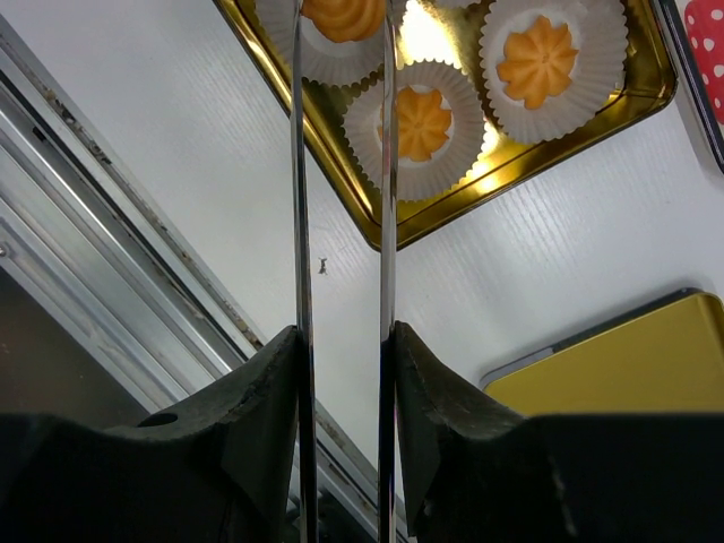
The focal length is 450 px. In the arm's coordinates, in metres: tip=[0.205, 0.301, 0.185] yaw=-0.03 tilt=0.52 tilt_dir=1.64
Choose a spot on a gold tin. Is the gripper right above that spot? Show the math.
Gold tin: pixel (444, 33)
Where the gripper would land: (366, 239)
Error right in the picture ≈ 0.041 m
Error up in the picture ≈ 0.106 m
Picture right, in the arm's axes = (cos(yaw), sin(yaw)) = (cos(-0.03), sin(-0.03)) = (1.000, -0.030)
Picture up, in the arm's axes = (-sin(yaw), cos(yaw)) = (0.030, 1.000)
Move = error right * picture right + error up * picture up = 0.041 * (1.000, -0.030) + 0.106 * (0.030, 1.000) = (0.044, 0.105) m
New position = tip + move = (0.205, 0.301) + (0.044, 0.105) = (0.249, 0.406) m
Length of the move = sqrt(0.044^2 + 0.105^2) = 0.114 m
Lined up (within 0.02 m)? 0.114 >= 0.02, so no
